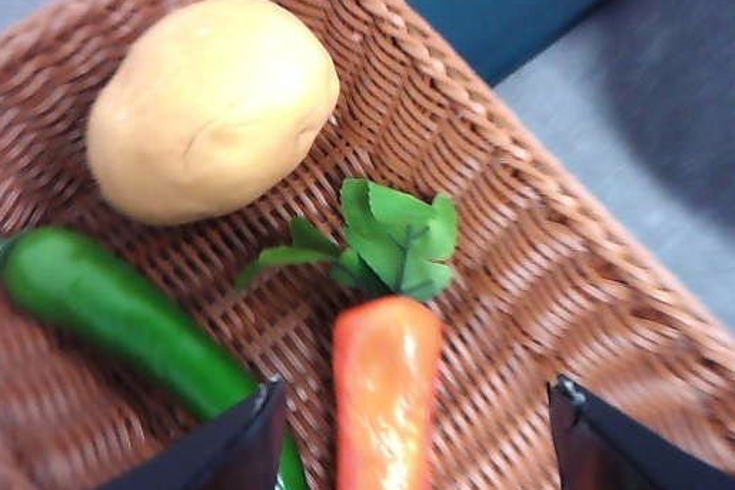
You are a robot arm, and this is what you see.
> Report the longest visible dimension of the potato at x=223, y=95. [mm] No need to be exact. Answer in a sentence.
Judging from the image, the potato at x=223, y=95 is about 89 mm long.
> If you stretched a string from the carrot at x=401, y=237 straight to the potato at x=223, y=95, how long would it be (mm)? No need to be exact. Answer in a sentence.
Measured point to point, the carrot at x=401, y=237 and the potato at x=223, y=95 are 74 mm apart.
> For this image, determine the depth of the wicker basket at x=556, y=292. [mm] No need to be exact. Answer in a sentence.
The wicker basket at x=556, y=292 has a depth from the camera of 233 mm.
